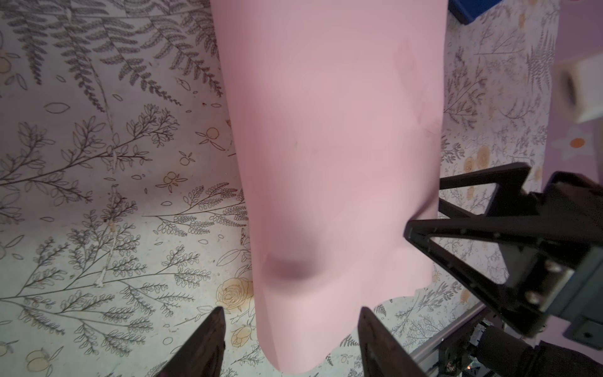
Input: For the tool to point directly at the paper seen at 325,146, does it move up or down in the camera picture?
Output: Up
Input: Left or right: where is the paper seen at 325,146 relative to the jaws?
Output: Right
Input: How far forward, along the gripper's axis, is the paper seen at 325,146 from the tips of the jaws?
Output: 38 millimetres
